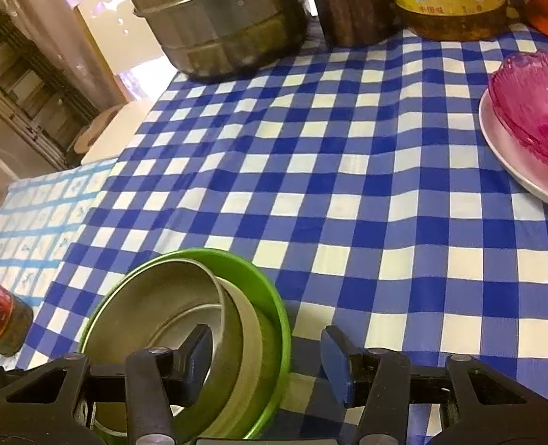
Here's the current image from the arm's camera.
Estimate the distance from the camera to the spot at pixel (x=357, y=202).

roughly 34.2 cm

From the camera's point of view, is the spot at pixel (x=183, y=302) or the spot at pixel (x=120, y=48) farther away?

the spot at pixel (x=120, y=48)

For this image, determine the depth of the spot at pixel (x=537, y=254).

roughly 23.8 cm

Compute the depth of the spot at pixel (x=345, y=58) in camera coordinates.

roughly 51.1 cm

I'd like to know the distance between the spot at pixel (x=183, y=302) and the spot at pixel (x=382, y=216).

roughly 19.0 cm

